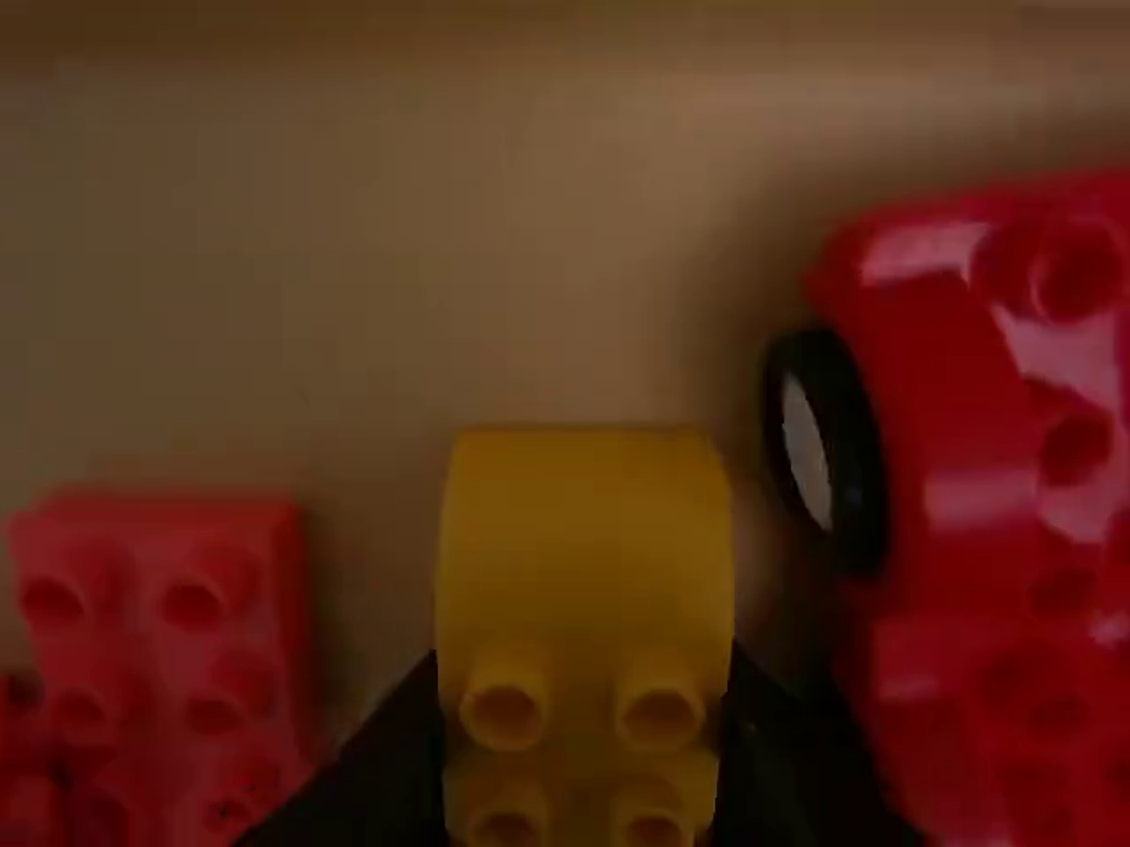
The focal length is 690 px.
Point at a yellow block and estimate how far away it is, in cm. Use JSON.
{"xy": [587, 574], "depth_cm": 7.4}
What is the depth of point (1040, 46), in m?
0.07
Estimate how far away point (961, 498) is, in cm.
6.2
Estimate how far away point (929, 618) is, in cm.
7.0
